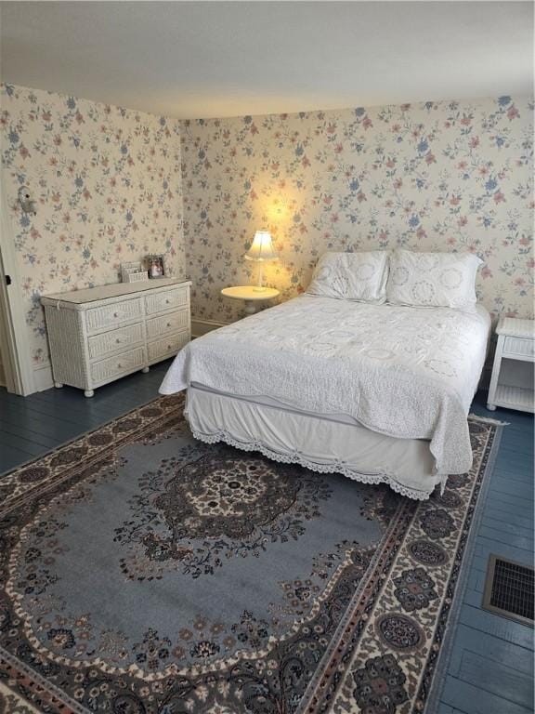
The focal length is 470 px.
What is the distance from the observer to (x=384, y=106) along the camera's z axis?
12.3 feet

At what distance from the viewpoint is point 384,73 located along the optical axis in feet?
9.05

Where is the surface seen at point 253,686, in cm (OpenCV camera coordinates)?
(-5, 104, 150)

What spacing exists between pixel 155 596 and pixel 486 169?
3558 millimetres

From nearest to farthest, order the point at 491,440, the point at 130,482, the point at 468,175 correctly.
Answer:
the point at 130,482 → the point at 491,440 → the point at 468,175

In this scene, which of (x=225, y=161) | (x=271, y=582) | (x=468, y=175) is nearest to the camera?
(x=271, y=582)

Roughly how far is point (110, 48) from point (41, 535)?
235 cm

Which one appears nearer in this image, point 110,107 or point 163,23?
point 163,23

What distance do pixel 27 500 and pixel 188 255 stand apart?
10.6 ft

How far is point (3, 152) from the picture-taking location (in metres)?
3.17

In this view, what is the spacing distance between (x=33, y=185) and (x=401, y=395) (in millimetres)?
2952

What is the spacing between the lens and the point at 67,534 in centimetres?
216

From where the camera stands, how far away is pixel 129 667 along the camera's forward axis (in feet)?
5.07

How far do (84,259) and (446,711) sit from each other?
3700 millimetres

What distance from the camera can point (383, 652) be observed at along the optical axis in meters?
1.61

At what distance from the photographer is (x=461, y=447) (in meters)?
2.14

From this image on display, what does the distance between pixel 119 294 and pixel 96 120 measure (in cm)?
139

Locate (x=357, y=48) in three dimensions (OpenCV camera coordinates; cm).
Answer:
(43, -149, 228)

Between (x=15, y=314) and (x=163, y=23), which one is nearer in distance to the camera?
(x=163, y=23)

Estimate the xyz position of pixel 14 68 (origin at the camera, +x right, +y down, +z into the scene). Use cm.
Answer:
(-146, -166, 272)

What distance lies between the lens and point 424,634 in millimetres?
1678

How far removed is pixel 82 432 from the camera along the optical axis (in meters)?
3.06
